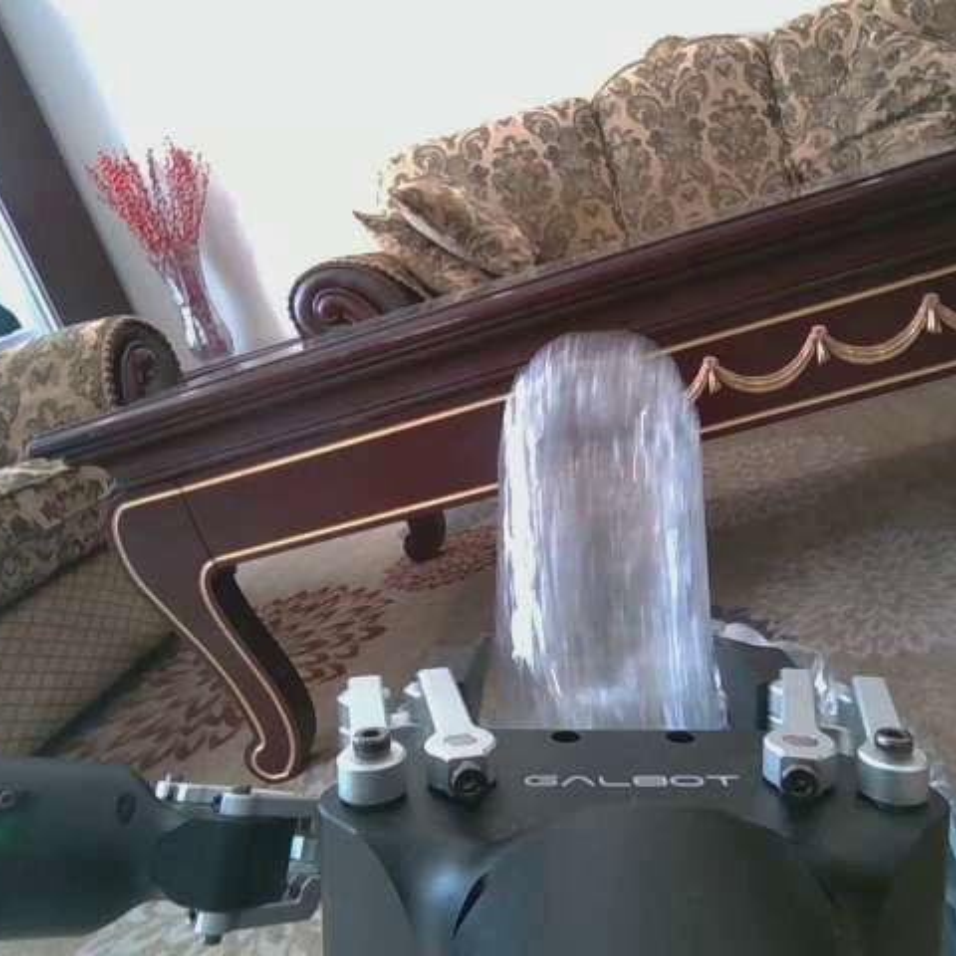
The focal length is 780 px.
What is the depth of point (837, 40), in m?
2.197
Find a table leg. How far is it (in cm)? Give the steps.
Pixel: (162, 548)
Opposite edges: (137, 498), (302, 768)
Span in the image = sqrt((302 - 137)^2 + (768 - 498)^2) = 316 px
Real span: about 40.2 cm
Depth = focal length * real span / span in the image = 780 * 40.2 / 316 = 99.2 cm
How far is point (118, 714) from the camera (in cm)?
136.8
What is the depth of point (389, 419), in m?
0.839
